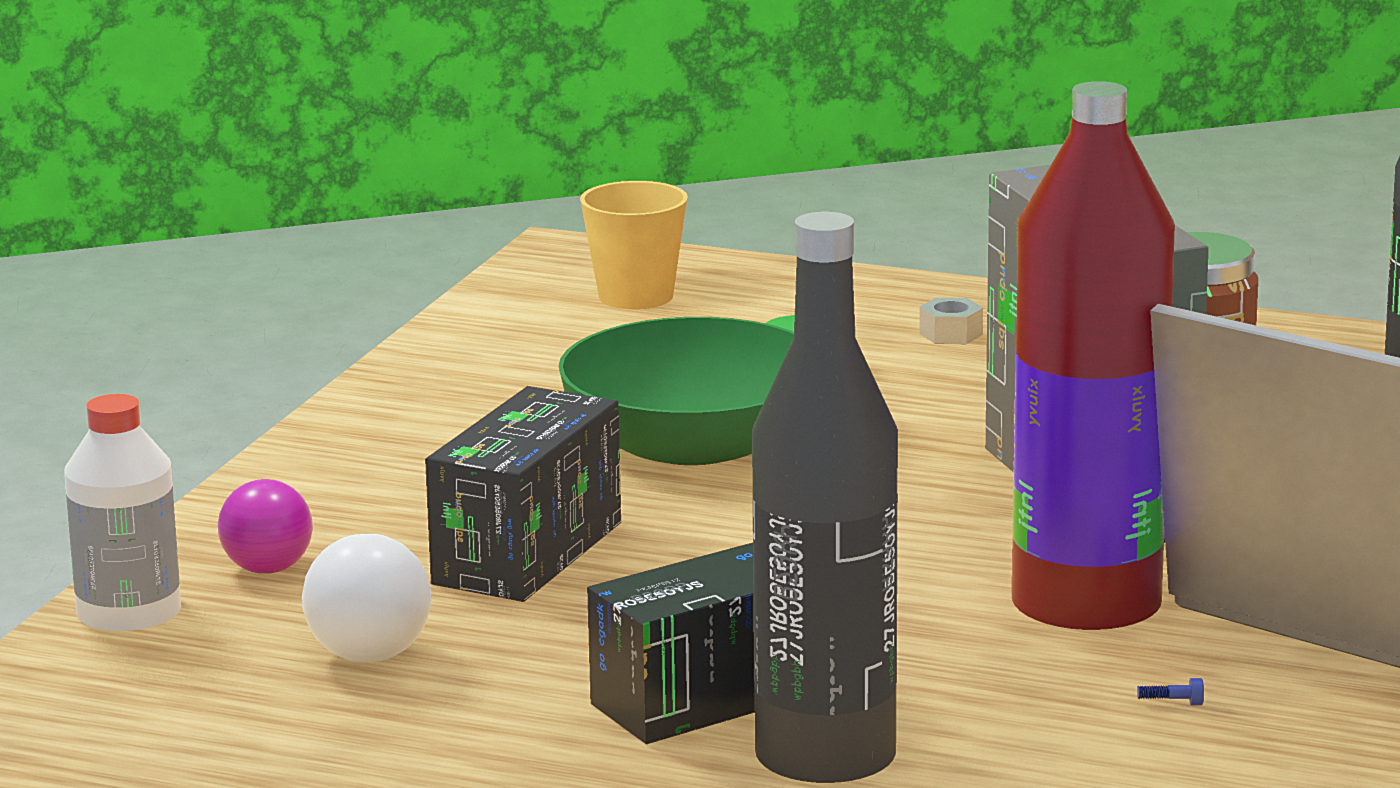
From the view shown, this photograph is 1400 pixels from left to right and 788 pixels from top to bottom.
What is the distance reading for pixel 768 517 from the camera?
1.906 m

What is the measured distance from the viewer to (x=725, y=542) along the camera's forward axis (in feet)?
7.355

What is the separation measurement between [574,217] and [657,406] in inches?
114.14

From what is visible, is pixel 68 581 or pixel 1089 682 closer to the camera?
pixel 1089 682

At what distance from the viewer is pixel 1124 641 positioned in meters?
2.103

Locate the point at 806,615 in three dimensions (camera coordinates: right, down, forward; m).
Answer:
(0.055, 0.115, 1.912)

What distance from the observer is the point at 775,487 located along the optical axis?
189.6cm

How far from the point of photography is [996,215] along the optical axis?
7.558 feet

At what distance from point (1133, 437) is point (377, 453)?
0.546 meters

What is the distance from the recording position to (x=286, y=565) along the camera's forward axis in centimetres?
219.5

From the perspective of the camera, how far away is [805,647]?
1.919 meters

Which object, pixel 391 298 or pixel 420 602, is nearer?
pixel 420 602

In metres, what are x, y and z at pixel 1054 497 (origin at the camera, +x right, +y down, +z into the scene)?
(0.202, 0.059, 2.095)

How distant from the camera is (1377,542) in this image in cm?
203.1

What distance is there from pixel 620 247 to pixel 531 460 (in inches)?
18.71

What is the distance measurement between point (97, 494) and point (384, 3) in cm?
317.3

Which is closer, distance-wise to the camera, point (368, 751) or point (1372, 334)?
point (368, 751)
